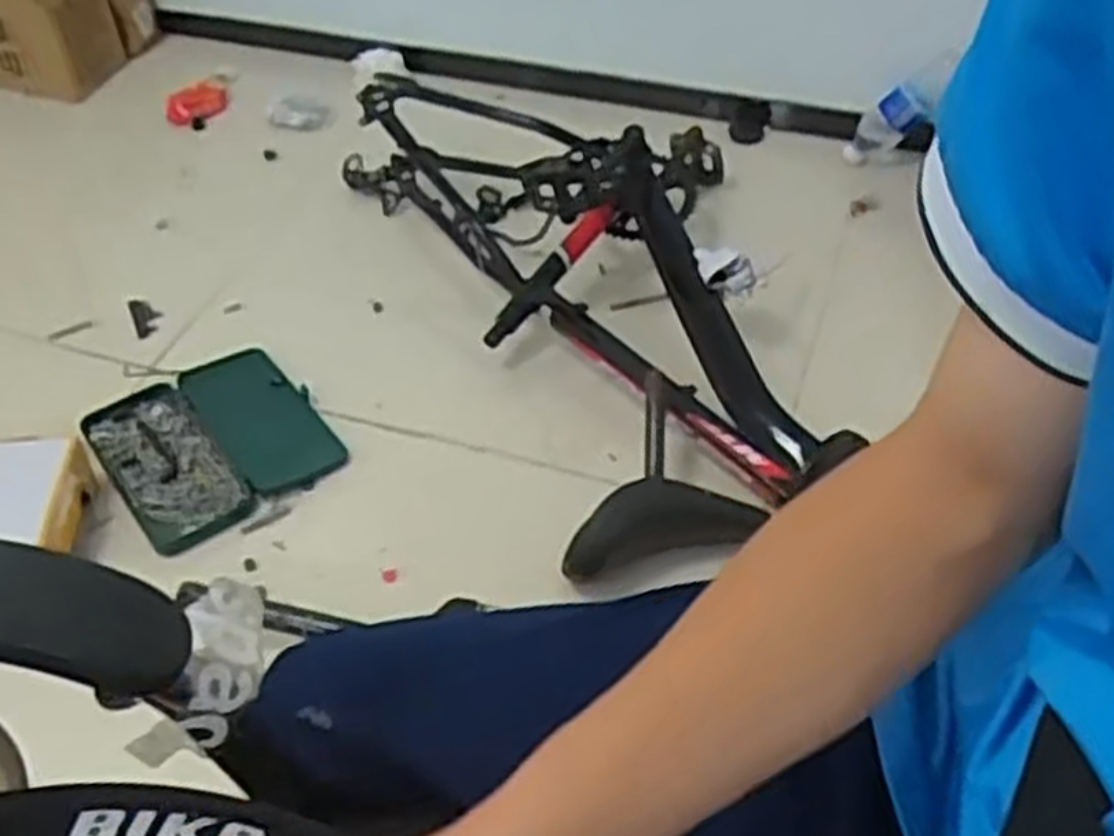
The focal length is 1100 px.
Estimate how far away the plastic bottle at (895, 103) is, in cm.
165.7
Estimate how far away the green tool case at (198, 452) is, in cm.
131.4
